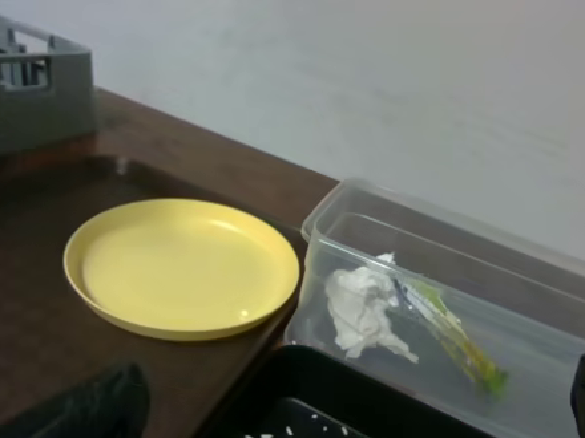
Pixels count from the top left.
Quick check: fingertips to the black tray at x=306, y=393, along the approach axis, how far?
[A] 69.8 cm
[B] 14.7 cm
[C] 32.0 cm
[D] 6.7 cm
[B] 14.7 cm
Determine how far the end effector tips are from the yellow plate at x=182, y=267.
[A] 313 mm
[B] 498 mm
[A] 313 mm
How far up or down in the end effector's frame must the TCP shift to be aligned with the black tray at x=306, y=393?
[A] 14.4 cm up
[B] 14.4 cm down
[B] 14.4 cm down
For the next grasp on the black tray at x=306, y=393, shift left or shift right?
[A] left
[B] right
[A] left
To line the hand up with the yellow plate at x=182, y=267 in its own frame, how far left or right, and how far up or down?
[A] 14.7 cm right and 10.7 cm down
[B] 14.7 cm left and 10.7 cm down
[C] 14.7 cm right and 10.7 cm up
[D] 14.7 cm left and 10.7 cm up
[B] 14.7 cm left and 10.7 cm down
